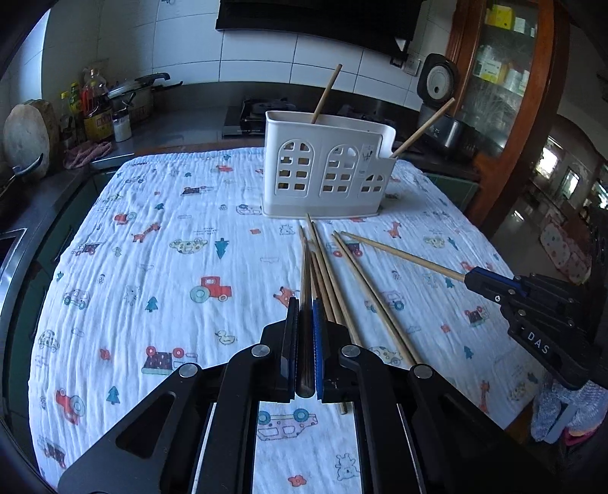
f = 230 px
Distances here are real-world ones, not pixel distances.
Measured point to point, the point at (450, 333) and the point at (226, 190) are forty centimetres apart.
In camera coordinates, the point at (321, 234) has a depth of thirty-two centimetres.
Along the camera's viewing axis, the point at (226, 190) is thirty-seven centimetres out.
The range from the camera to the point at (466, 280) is seventeen centimetres.
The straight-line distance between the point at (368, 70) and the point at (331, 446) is one hundred thirty-three centimetres.
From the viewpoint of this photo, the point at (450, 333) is twenty-three centimetres away.
